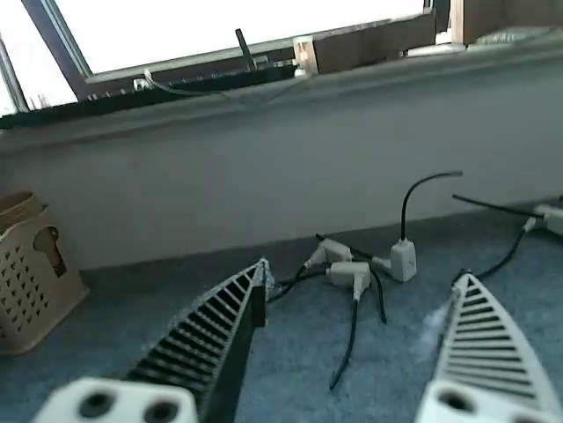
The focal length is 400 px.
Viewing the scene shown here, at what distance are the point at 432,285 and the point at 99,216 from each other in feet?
1.679

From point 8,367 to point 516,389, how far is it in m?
0.573

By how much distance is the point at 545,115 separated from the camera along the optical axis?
588 mm

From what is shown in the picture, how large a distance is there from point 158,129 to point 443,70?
414 mm

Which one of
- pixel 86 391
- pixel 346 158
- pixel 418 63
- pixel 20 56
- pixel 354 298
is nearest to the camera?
pixel 86 391

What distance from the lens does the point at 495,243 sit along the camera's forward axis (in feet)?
1.750

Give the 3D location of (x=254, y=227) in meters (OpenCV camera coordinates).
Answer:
(-0.045, 0.025, 0.663)

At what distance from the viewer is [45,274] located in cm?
55.0

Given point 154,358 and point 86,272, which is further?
point 86,272

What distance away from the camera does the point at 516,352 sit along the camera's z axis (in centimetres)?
8.4

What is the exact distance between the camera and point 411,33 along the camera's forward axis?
1.800ft

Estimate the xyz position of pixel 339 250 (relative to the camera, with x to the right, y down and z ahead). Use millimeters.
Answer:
(80, 52, 541)

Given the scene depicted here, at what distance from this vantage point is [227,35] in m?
0.750

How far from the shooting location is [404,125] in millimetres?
591

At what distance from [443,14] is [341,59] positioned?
21.4 centimetres

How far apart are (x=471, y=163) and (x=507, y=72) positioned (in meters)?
0.136

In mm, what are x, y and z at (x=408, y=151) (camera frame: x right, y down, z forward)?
(194, -94, 608)

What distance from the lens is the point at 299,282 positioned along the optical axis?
0.531 metres

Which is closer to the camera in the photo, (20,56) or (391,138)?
(391,138)

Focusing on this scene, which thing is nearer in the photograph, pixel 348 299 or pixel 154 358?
pixel 154 358

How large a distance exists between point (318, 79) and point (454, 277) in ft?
1.012

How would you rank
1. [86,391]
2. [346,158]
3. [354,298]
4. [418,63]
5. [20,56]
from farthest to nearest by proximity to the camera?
[20,56]
[346,158]
[418,63]
[354,298]
[86,391]

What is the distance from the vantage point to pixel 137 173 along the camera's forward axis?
615mm
